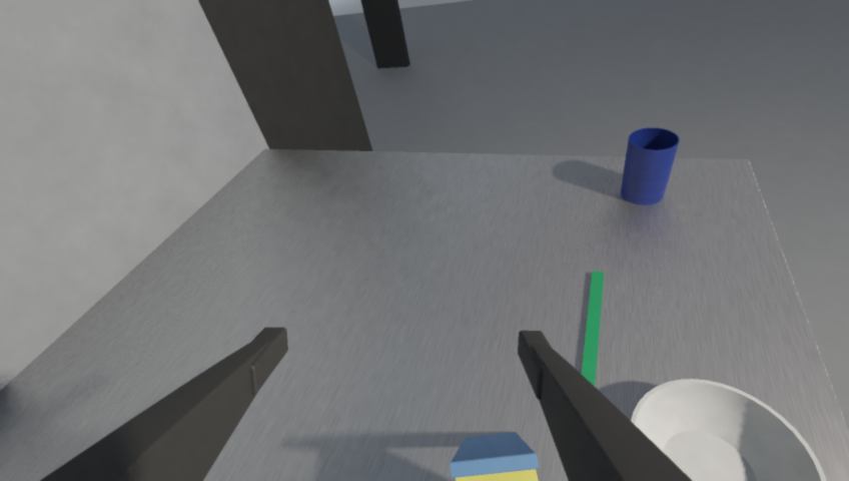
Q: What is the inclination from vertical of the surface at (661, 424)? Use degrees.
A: 47
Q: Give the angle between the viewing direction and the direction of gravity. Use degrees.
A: 49
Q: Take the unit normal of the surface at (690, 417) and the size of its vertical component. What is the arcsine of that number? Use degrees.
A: 49
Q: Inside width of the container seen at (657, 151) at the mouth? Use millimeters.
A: 53
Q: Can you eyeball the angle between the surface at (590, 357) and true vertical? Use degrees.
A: 90
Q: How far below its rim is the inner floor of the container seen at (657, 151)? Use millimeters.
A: 80
